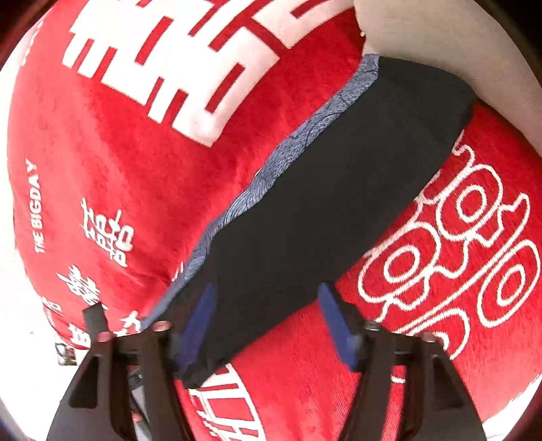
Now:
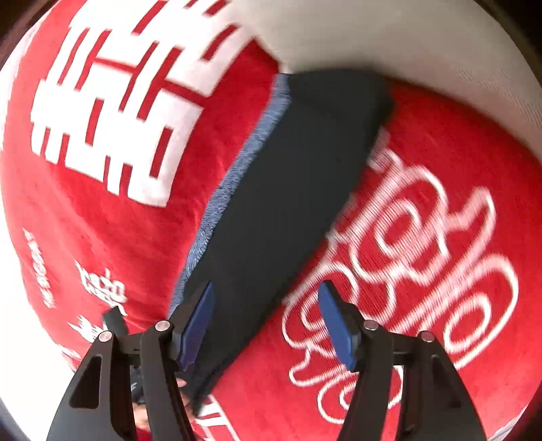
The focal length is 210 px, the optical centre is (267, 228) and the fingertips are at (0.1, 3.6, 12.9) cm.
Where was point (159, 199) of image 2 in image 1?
[206, 137]
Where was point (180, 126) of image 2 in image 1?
[252, 67]
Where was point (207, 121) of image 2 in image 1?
[280, 72]
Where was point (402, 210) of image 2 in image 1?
[474, 189]
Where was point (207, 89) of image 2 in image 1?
[289, 41]
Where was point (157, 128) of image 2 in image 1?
[228, 62]
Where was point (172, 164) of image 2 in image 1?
[232, 103]
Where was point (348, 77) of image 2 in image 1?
[441, 77]
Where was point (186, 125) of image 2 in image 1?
[259, 68]
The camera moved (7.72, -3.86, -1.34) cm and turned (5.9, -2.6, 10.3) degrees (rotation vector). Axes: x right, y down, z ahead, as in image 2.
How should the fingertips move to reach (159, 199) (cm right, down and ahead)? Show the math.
In image 1: (206, 137)
Lens distortion: too large to triangulate
Estimated depth ≈ 29.7 cm
Right of the camera ≈ -17.0 cm
Down from the camera ≈ -4.6 cm
From the fingertips = (right, down, depth) - fingertips = (-17.0, -4.6, 29.7) - (0.1, 3.6, 12.9) = (-17.1, -8.2, 16.8) cm
Between the fingers? no
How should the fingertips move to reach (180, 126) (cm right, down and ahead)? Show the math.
In image 1: (252, 67)
Lens distortion: too large to triangulate
Estimated depth ≈ 24.5 cm
Right of the camera ≈ -12.1 cm
Down from the camera ≈ -14.1 cm
From the fingertips = (right, down, depth) - fingertips = (-12.1, -14.1, 24.5) - (0.1, 3.6, 12.9) = (-12.2, -17.7, 11.6) cm
Between the fingers? no
